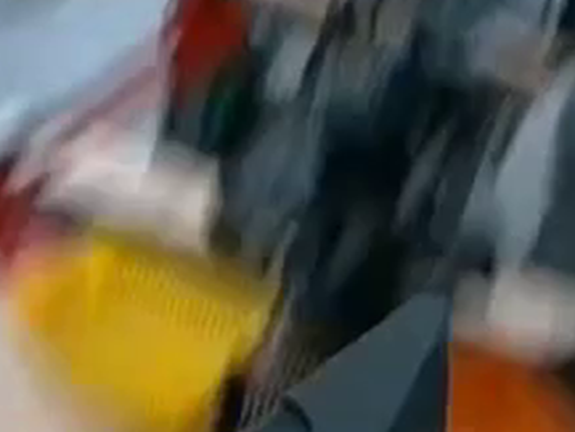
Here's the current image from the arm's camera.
the point at column 324, row 226 camera range: 53.6 cm
distance from the point at column 340, row 375 to the point at column 1, row 361: 40.7 cm
lens-to-point at column 422, row 359 distance: 8.4 cm
the point at column 340, row 375 or the point at column 1, row 361 in front: The point at column 340, row 375
